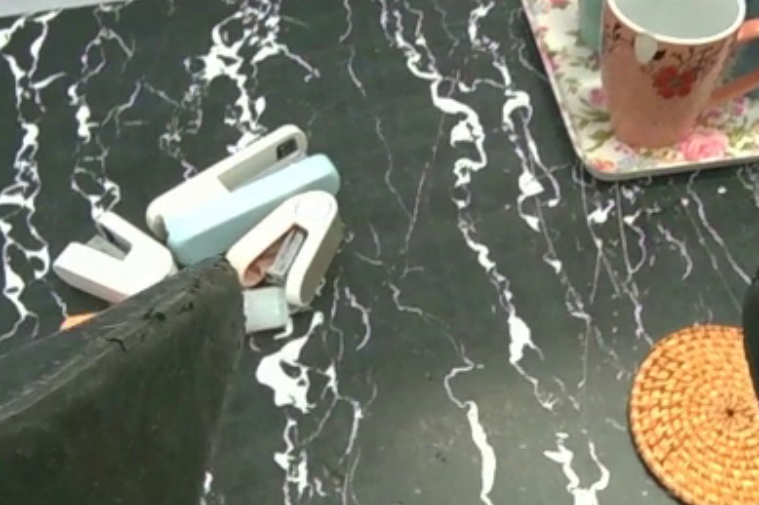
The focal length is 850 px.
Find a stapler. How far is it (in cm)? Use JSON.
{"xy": [114, 266], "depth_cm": 45.1}
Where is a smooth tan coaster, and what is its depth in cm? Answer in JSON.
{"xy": [693, 408], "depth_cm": 43.2}
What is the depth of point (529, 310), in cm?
47.2
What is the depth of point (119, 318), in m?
0.110
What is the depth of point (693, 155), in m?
0.551
